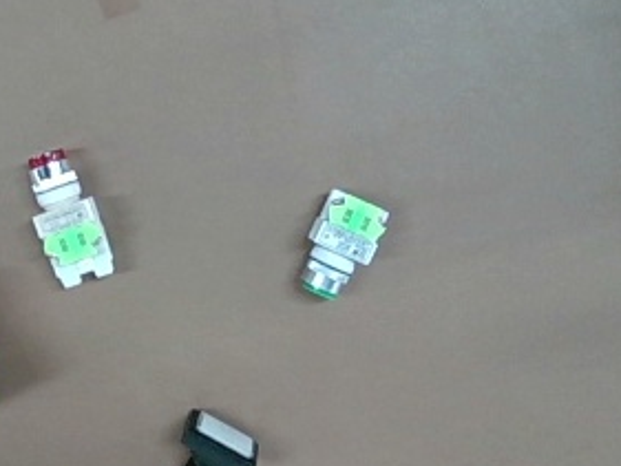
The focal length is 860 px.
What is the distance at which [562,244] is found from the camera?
0.579m

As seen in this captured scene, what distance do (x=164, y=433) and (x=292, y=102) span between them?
0.753ft

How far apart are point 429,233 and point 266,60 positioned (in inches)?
5.89

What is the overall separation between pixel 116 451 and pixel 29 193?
0.180 metres

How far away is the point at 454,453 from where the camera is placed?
583 mm

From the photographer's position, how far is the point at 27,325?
53.5cm

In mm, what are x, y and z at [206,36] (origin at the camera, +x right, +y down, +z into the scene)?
(-65, -120, 535)

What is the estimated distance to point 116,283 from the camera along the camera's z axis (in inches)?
21.28

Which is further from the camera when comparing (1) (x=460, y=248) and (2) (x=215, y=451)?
(1) (x=460, y=248)

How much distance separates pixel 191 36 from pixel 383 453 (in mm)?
297

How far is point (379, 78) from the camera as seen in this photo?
21.75 inches

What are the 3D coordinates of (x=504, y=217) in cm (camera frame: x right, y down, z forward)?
(12.0, -0.8, 57.2)

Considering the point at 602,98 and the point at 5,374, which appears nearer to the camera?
the point at 5,374

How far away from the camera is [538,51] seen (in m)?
0.565

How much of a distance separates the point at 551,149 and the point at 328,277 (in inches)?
6.38

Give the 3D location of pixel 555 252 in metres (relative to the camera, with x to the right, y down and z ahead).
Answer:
(0.153, 0.014, 0.579)

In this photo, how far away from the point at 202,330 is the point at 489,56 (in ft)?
0.804

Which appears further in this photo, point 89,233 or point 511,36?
point 511,36

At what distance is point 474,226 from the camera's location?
570 millimetres

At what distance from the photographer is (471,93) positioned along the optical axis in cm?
56.1

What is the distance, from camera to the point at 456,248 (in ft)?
1.870
